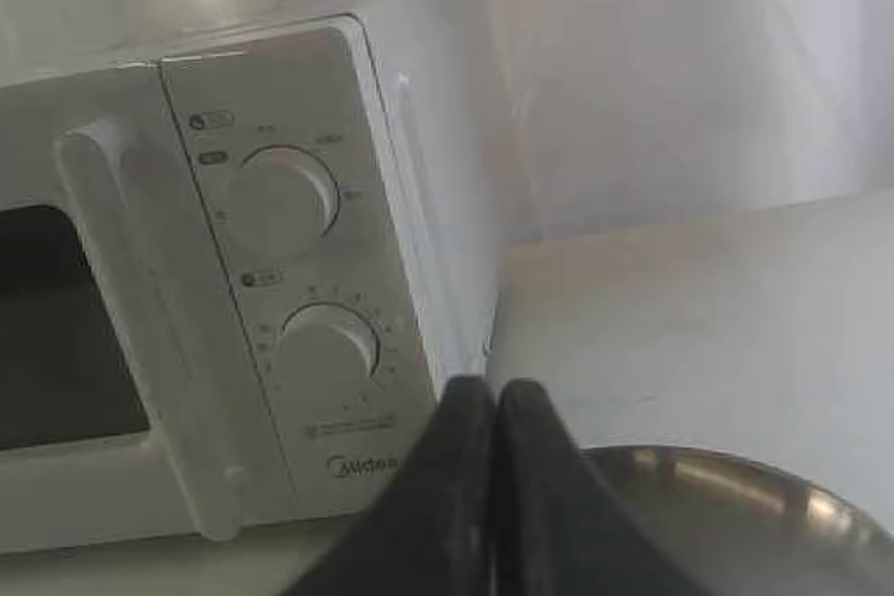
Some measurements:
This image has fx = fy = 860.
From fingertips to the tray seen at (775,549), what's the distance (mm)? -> 311
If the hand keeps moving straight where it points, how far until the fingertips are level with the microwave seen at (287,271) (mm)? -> 254
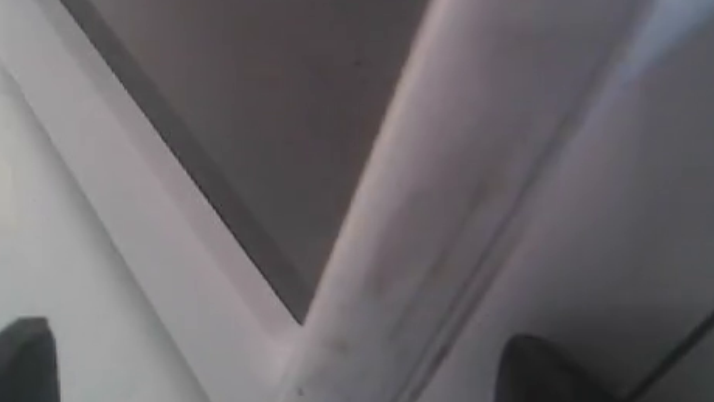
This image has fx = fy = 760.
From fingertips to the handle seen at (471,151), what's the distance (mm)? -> 51
